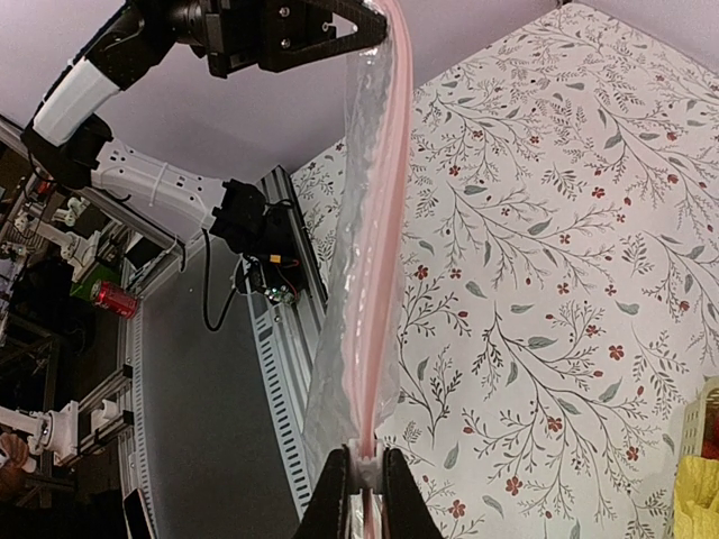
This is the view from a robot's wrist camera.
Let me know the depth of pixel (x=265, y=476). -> 0.457 meters
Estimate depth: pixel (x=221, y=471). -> 0.496 meters
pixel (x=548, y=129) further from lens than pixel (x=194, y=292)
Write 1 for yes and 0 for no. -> 0
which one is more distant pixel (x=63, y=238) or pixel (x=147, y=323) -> pixel (x=63, y=238)
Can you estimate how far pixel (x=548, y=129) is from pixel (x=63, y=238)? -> 1.414 meters
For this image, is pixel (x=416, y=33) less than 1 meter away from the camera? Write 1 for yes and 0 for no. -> 1
